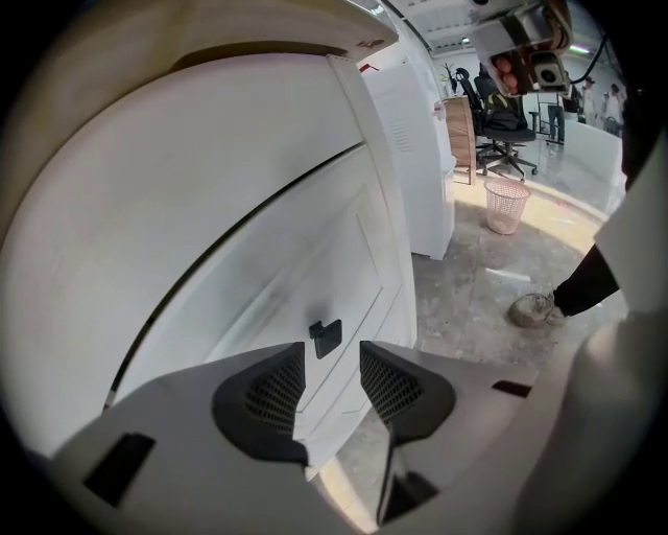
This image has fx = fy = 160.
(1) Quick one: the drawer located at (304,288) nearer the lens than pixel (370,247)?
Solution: yes
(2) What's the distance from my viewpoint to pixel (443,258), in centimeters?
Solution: The depth is 71.5 cm.
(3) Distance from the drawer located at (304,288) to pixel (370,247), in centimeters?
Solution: ~7.3 cm
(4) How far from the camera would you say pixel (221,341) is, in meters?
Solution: Roughly 0.079 m from the viewpoint.
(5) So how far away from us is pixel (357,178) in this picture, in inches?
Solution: Approximately 5.3 in.
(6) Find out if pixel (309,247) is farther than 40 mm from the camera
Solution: yes
